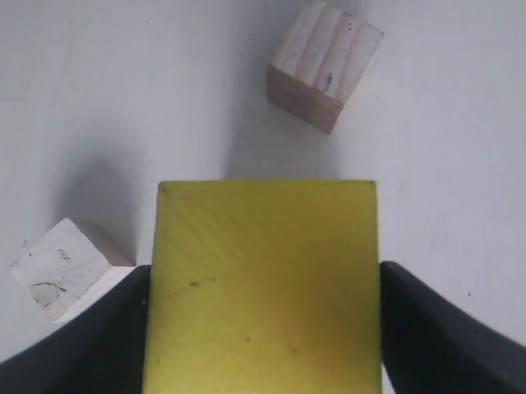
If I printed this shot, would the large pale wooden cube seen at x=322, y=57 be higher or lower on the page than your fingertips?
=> Higher.
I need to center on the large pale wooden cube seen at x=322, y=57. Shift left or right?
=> Right.
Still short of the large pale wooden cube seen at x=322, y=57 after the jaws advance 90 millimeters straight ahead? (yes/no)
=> Yes.
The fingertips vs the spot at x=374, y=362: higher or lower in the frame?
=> Higher.
